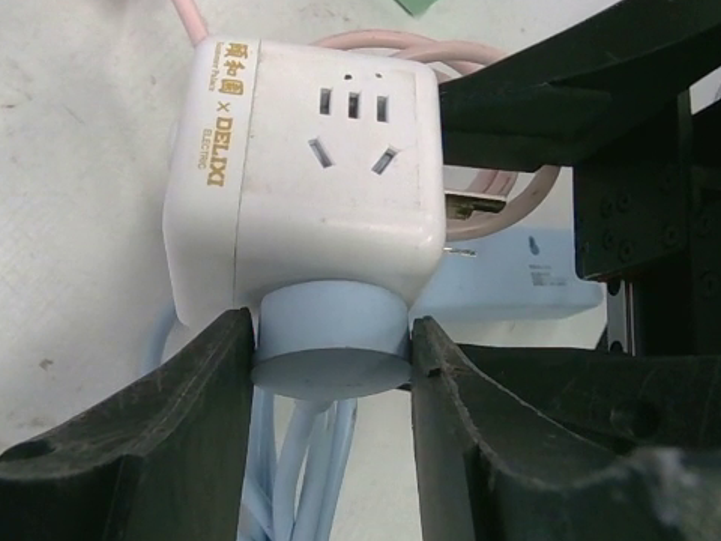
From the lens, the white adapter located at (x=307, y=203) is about 13 cm away.
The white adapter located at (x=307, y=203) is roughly 6 cm across.
